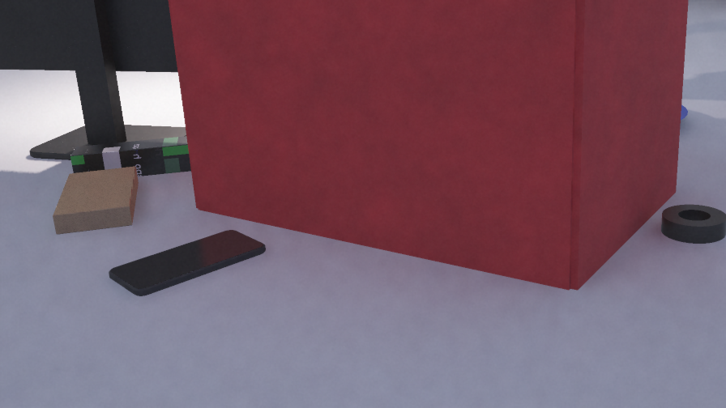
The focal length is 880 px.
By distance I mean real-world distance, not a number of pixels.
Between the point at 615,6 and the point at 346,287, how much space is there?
1.182 feet

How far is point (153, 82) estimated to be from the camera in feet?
6.075

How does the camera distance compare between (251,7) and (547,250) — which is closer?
(547,250)

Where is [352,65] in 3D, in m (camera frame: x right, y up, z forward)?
(-0.011, 0.139, 0.884)

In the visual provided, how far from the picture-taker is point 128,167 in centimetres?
119.5

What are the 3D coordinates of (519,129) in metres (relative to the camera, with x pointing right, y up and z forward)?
(0.142, 0.067, 0.797)

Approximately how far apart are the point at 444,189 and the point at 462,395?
0.840ft

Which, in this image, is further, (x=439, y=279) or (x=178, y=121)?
(x=178, y=121)

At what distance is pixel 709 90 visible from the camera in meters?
1.498

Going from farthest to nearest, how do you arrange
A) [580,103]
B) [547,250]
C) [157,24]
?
1. [157,24]
2. [547,250]
3. [580,103]

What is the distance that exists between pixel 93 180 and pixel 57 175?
145mm

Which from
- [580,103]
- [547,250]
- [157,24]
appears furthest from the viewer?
[157,24]

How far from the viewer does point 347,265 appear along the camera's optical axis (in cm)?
90.6

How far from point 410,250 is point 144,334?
11.20 inches

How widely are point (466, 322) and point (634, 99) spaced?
0.291 m

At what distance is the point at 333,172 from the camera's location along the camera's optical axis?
943mm

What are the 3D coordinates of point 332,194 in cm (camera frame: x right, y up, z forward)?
(-3.3, 1.0, 95.4)

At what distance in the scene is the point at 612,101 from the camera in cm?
82.0

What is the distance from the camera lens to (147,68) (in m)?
1.324

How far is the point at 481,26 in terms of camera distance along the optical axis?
2.580 ft

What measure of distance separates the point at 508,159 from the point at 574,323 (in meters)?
0.162

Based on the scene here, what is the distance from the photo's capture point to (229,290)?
2.841ft
